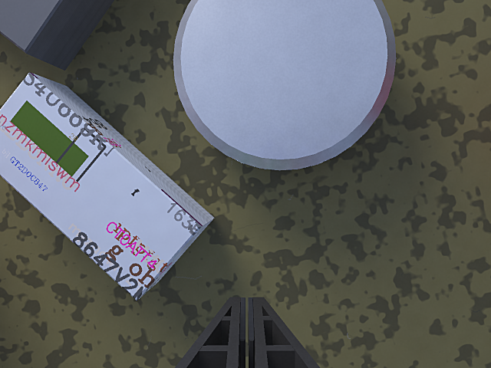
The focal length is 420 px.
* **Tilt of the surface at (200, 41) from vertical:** 90°
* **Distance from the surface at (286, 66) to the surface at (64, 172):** 98 millimetres
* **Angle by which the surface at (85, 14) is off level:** 90°
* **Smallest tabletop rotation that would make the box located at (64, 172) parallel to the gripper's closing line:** 42°
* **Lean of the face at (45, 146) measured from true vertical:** 90°
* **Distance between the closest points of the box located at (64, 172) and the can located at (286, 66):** 27 millimetres
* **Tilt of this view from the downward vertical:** 6°
